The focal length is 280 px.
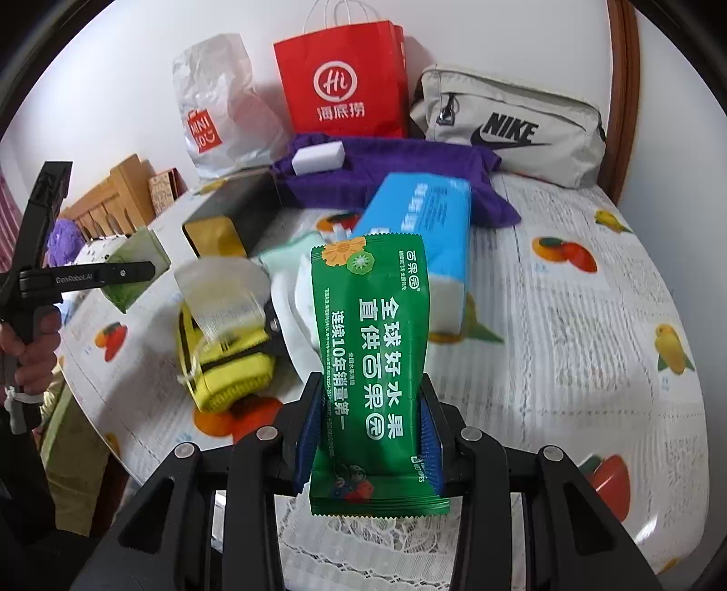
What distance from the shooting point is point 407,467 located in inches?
3.65

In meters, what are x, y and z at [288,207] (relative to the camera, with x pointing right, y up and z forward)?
(-0.113, 0.141, 0.361)

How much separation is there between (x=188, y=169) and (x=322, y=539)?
1.02 m

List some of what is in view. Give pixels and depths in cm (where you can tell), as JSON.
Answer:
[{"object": "dark green wet-wipe packet", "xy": [375, 359], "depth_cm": 10.5}, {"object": "wooden chair", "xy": [118, 191]}]

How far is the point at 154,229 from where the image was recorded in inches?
16.46

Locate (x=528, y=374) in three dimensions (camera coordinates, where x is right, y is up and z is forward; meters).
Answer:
(0.111, -0.046, 0.169)

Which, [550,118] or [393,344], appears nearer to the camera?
[393,344]

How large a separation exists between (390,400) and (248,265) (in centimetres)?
20.6

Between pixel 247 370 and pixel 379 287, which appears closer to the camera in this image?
pixel 379 287

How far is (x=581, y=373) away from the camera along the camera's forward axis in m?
0.16

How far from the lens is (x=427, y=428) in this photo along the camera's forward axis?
3.58 inches

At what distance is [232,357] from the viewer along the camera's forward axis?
178 millimetres

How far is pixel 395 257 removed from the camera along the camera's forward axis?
0.12 meters

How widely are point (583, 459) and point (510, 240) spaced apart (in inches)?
8.85

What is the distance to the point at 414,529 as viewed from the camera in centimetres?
11.5

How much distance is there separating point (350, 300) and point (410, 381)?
0.04m

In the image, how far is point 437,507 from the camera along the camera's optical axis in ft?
0.27

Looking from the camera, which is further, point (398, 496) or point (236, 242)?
point (236, 242)
